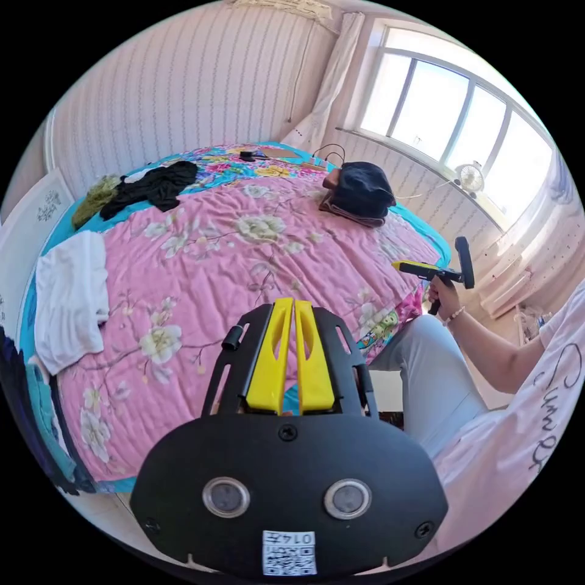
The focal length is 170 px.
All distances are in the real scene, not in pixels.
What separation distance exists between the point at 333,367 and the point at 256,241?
0.486 meters

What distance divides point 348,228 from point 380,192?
20.1 cm

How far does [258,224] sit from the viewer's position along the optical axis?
1.772 feet

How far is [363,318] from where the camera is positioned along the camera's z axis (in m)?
0.412

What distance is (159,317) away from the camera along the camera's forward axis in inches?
12.20

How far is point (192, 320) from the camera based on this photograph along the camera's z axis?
1.071ft

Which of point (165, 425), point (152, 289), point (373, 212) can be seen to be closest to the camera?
point (165, 425)

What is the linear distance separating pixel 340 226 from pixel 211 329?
56.6cm

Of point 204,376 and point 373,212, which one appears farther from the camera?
point 373,212

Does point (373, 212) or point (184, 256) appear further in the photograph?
point (373, 212)

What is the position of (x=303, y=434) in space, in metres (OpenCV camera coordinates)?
(0.003, 0.044, 0.046)

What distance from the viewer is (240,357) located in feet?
0.252

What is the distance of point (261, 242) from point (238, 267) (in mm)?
119

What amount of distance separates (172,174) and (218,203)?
49.1cm

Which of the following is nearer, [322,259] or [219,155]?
[322,259]

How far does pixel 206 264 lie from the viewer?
418 mm

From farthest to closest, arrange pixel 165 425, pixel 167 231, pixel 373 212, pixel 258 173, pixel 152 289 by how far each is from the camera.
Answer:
1. pixel 258 173
2. pixel 373 212
3. pixel 167 231
4. pixel 152 289
5. pixel 165 425

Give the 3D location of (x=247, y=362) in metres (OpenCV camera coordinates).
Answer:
(-0.022, 0.030, 0.074)

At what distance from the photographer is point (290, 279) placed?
0.428m

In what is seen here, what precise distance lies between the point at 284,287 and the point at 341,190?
1.620 ft

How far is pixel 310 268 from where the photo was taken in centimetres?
45.8

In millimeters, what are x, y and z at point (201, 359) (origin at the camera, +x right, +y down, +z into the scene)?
(-180, 117, 290)

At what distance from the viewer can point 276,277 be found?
0.426 metres
